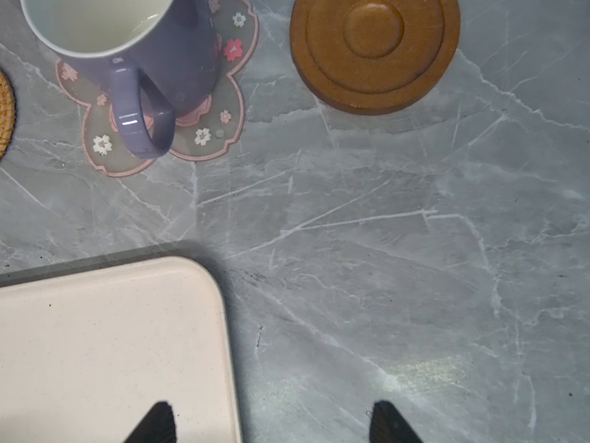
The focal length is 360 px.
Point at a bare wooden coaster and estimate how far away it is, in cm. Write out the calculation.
Pixel: (375, 28)
Edges: (290, 30), (459, 30)
Size in pixels = 459 - 290 = 169 px
Physical size ≈ 10.8 cm
Distance = focal length · physical size / size in pixels = 360 · 10.8 / 169 = 23.0 cm
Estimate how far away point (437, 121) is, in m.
0.23
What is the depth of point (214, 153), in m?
0.25
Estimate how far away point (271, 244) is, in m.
0.23
